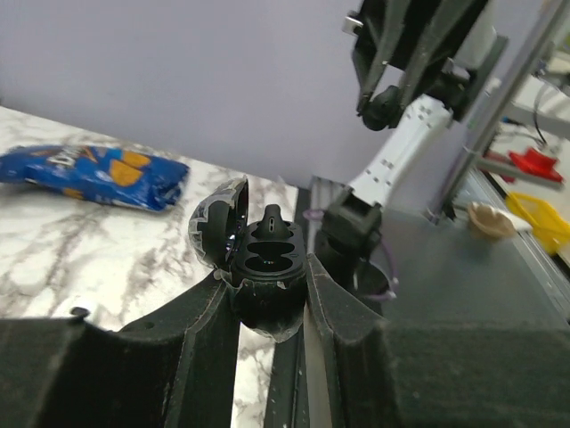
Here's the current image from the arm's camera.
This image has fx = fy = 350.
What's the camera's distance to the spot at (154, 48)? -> 69.5 cm
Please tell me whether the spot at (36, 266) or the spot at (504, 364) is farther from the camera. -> The spot at (36, 266)
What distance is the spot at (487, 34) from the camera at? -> 45.5 cm
